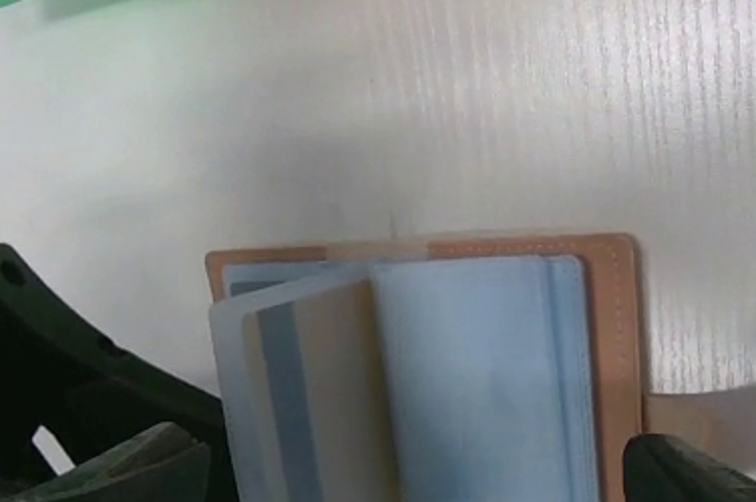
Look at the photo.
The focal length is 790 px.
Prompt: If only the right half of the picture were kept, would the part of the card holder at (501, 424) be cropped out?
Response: no

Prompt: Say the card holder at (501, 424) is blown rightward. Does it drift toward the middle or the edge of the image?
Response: the edge

